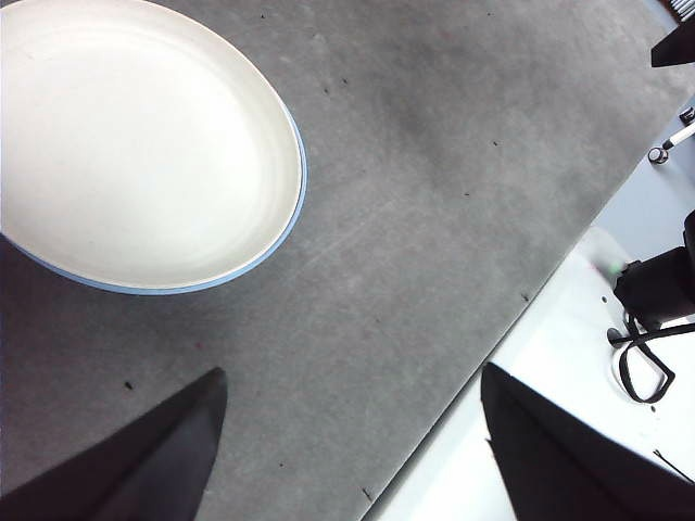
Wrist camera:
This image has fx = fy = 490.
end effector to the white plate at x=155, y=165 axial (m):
0.211
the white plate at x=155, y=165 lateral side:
left
